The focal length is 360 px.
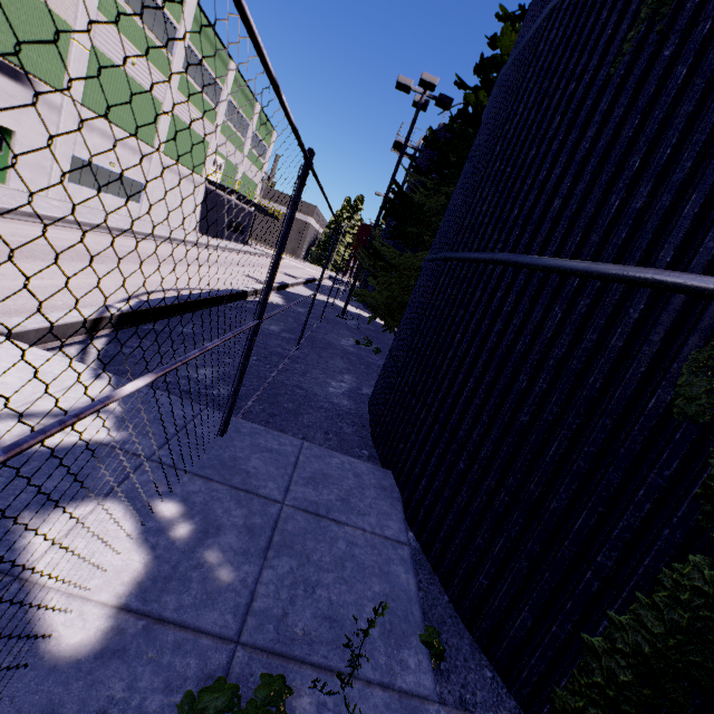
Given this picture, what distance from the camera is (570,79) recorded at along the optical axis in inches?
136

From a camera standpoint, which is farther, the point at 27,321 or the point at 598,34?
the point at 27,321

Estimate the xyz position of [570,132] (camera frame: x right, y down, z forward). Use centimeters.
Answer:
(193, -203, 322)

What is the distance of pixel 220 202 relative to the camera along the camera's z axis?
128 feet

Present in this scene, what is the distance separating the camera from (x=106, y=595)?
2018mm

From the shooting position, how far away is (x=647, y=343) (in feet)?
7.34

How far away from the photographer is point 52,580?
1.99 meters

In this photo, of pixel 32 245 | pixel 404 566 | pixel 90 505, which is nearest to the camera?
pixel 90 505

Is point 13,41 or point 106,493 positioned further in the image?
point 13,41

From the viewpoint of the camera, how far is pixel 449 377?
12.8ft

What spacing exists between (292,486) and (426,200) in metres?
14.3

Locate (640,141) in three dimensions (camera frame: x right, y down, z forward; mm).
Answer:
(2066, -1571, 2598)

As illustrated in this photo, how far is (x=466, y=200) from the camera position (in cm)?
502

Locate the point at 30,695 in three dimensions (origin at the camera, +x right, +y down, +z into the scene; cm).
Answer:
(-141, 146, 154)

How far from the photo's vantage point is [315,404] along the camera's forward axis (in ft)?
19.8

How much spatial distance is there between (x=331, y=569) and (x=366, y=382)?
5753mm

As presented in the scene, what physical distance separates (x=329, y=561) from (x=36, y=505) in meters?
2.06

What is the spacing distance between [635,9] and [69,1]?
24.8 metres

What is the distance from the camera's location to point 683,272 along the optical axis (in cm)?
216

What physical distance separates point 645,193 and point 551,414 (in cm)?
166

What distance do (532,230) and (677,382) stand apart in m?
1.84

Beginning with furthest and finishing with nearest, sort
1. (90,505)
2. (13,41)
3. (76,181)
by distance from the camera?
(76,181) > (13,41) > (90,505)
